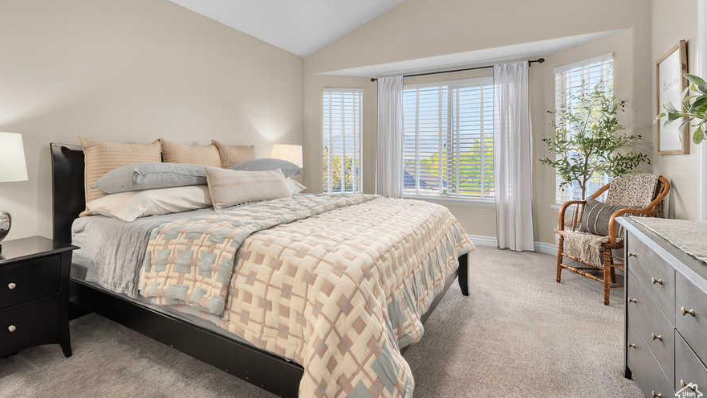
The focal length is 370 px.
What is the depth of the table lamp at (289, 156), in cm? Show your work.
Edges: (271, 156), (302, 156)
Real size ≈ 37.9 cm
Size in pixels = 302 − 271 = 31 px
Distance from the camera = focal length × real size ÷ size in pixels = 370 × 37.9 ÷ 31 = 452.4 cm
